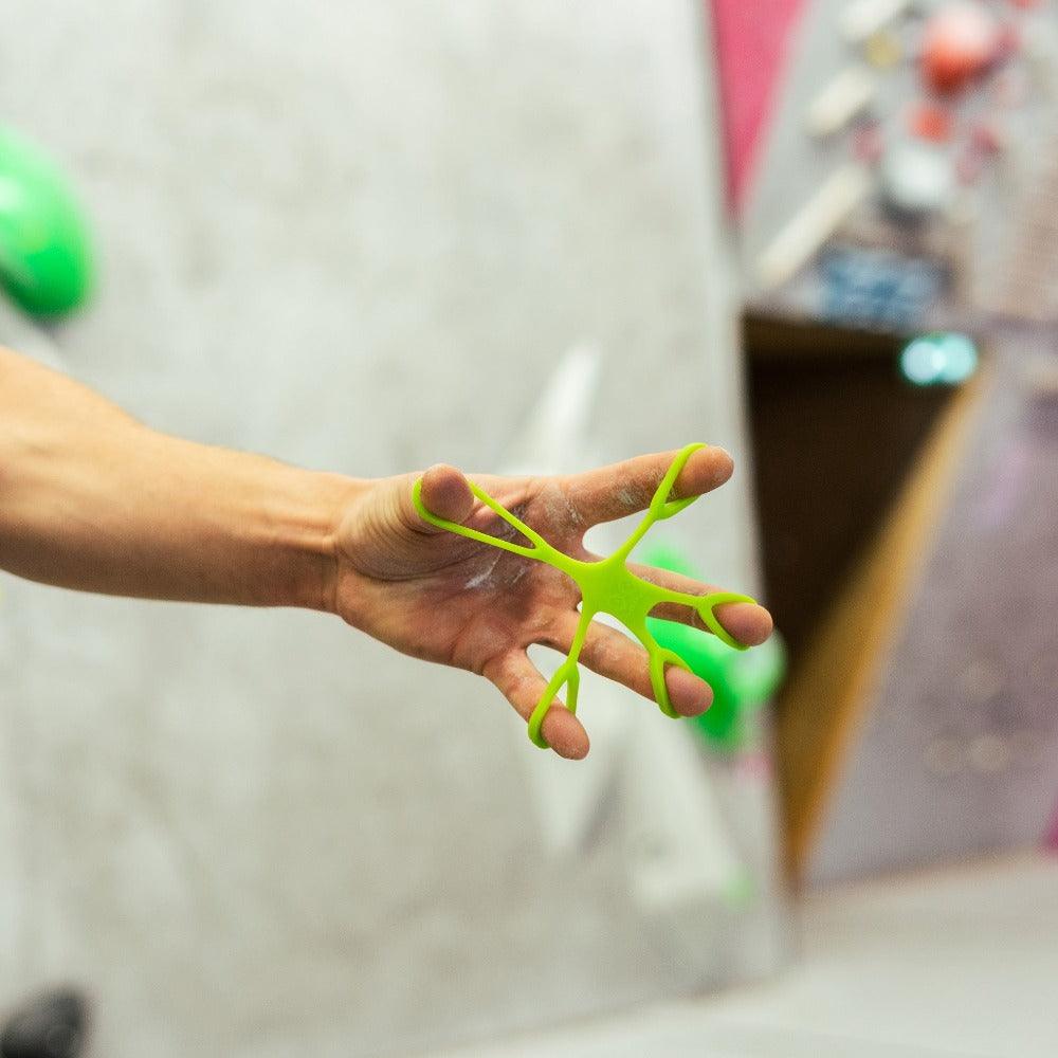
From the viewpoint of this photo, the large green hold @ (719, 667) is 2.2 m away.
